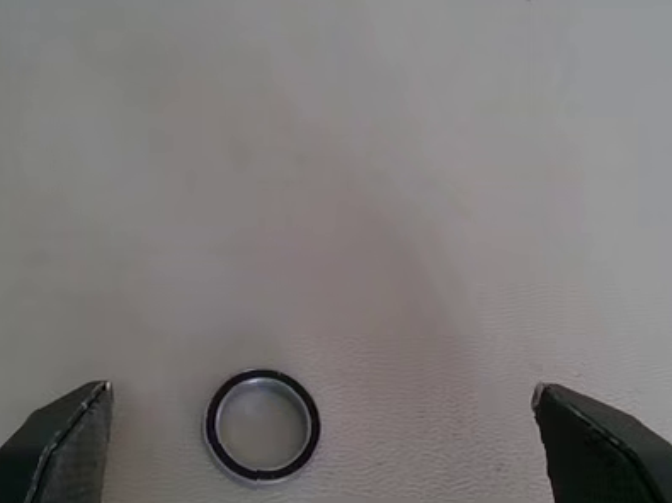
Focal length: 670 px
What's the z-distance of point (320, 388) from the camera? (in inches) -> About 4.5 in.
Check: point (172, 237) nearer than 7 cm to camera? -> no
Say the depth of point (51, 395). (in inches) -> Around 4.0 in.
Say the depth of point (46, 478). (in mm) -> The depth is 70 mm.
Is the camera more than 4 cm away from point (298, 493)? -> yes
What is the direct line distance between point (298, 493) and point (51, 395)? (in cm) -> That's roughly 4.3 cm.
